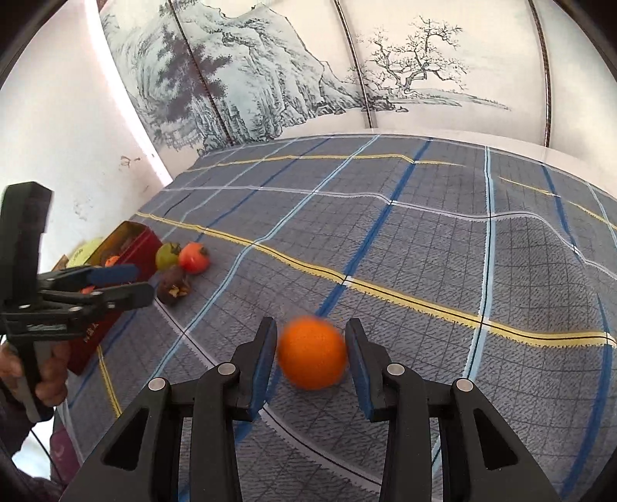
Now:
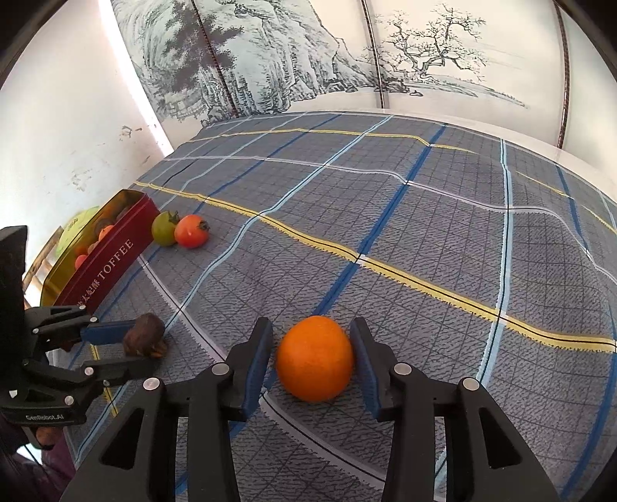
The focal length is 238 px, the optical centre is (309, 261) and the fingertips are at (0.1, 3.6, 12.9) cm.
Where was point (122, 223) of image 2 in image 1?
[127, 254]
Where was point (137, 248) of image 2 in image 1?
[142, 277]
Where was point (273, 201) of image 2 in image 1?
[266, 230]
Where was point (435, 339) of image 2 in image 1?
[418, 349]
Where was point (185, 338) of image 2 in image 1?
[192, 360]
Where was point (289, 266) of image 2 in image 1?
[281, 287]
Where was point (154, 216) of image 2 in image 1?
[157, 247]
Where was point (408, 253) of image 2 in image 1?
[392, 270]
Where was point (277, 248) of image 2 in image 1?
[271, 273]
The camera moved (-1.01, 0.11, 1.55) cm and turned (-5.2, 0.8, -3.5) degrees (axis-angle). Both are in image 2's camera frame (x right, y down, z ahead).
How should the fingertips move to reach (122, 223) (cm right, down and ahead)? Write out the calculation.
In image 1: (127, 254)
Lens distortion: too large to triangulate
Depth ~ 21.1 cm
Right of the camera ~ -21.8 cm
Down from the camera ~ -4.4 cm
Offset = (right, down, depth) - fingertips = (-21.8, -4.4, 21.1) - (0.1, 3.6, 12.9) = (-21.9, -8.0, 8.2) cm
Between the fingers? no
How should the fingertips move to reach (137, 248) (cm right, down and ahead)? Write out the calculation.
In image 1: (142, 277)
Lens distortion: too large to triangulate
Depth ~ 23.6 cm
Right of the camera ~ -21.1 cm
Down from the camera ~ -1.6 cm
Offset = (right, down, depth) - fingertips = (-21.1, -1.6, 23.6) - (0.1, 3.6, 12.9) = (-21.2, -5.2, 10.7) cm
Between the fingers? no
